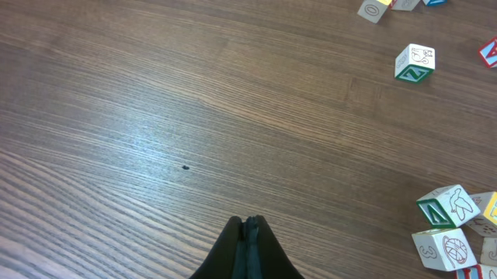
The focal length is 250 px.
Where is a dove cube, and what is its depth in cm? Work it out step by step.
Position in the image: (449, 208)
Edge pixels: (427, 219), (467, 195)
Size in the image = √((467 - 427)² + (219 - 195)²) = 47 px
Physical size ≈ 4.1 cm
Depth = focal length · physical size / size in the image = 250 · 4.1 / 47 = 21.8 cm
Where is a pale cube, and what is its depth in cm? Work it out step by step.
Position in the image: (415, 61)
Edge pixels: (411, 81), (419, 45)
Size in the image = √((419 - 411)² + (81 - 45)²) = 37 px
Physical size ≈ 4.2 cm
Depth = focal length · physical size / size in the image = 250 · 4.2 / 37 = 28.4 cm
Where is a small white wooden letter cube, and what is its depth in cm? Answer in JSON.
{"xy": [443, 246], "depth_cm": 21.5}
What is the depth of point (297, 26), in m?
0.335
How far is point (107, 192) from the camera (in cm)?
25.0
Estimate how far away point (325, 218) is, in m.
0.249
